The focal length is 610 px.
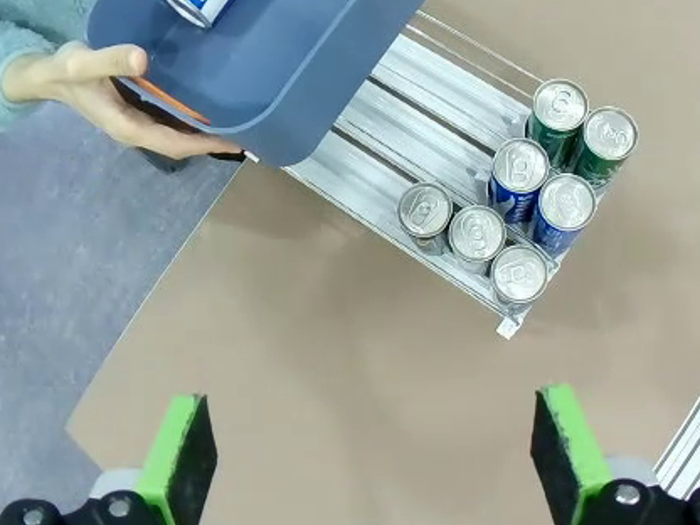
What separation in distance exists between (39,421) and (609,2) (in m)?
1.88

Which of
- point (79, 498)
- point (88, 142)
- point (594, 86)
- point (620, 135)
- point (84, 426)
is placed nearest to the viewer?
point (620, 135)

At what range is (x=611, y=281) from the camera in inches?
24.43

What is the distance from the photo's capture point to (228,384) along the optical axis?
693 mm

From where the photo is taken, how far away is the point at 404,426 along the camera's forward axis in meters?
0.65

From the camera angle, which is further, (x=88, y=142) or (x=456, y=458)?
(x=88, y=142)

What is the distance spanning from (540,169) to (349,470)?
38.4 cm

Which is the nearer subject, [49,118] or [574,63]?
[574,63]

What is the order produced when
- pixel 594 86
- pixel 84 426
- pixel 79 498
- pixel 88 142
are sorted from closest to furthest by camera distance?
pixel 594 86 < pixel 84 426 < pixel 79 498 < pixel 88 142

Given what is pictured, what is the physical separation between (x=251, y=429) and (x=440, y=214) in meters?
0.34

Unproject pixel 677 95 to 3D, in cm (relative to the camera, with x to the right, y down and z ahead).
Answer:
(39.0, -19.4, 62.9)

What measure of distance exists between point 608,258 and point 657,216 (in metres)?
0.08

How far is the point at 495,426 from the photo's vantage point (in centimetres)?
62.7

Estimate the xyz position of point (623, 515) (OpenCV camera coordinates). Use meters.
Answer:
(0.047, 0.045, 0.093)

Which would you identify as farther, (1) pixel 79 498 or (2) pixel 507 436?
(1) pixel 79 498

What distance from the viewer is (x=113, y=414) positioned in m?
0.72

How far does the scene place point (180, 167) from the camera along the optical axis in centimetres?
175.3

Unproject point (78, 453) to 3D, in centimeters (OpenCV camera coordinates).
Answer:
(-83.2, 59.6, 167.3)

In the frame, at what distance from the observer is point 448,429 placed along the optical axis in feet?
2.09

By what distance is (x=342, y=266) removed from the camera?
0.69 meters

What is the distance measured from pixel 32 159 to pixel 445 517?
1844mm

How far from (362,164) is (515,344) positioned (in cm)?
26.7

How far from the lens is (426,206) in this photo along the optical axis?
546 millimetres
